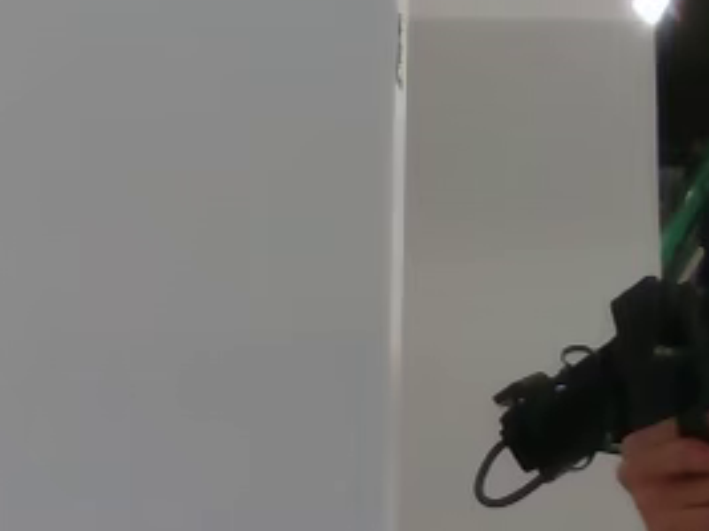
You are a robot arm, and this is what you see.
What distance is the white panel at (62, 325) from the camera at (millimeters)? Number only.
871
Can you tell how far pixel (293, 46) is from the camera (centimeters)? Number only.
92.7
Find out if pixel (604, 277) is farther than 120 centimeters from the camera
yes
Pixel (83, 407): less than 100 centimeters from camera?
yes
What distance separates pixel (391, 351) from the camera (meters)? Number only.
0.860
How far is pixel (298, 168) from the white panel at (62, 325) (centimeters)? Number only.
15.7
